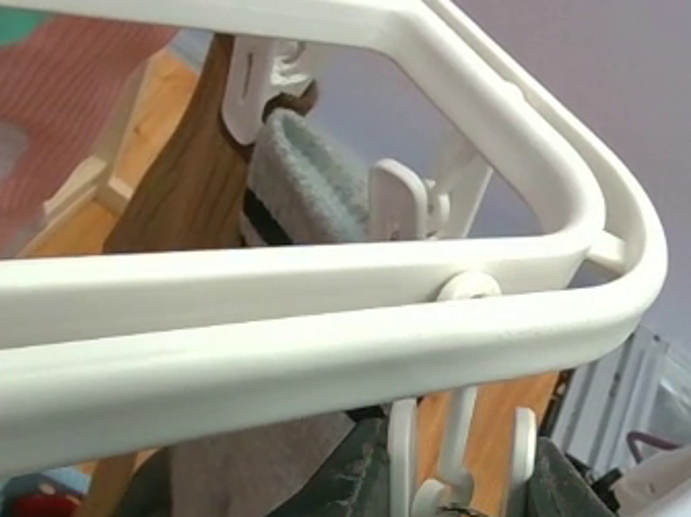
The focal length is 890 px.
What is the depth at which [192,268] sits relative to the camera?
10.0cm

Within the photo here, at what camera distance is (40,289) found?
9.1cm

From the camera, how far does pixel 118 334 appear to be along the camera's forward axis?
0.097 metres

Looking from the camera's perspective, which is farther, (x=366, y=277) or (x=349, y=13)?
(x=349, y=13)

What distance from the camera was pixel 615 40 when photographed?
723 millimetres

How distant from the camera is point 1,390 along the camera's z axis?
8.1 cm

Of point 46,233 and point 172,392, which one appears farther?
point 46,233

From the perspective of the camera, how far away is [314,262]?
0.109m

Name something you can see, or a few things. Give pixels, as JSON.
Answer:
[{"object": "hanger", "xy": [87, 316]}]

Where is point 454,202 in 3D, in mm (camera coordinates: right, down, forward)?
(22, -11, 175)

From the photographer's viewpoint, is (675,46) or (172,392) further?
(675,46)

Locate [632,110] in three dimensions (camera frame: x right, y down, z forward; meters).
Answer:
(0.248, -0.128, 0.754)

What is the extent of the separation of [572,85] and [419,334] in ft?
2.321

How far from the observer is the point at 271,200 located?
233 millimetres

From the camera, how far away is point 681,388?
88.7cm

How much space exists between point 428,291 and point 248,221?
129 mm

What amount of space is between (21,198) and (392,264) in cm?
36.9

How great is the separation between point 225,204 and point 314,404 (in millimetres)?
155
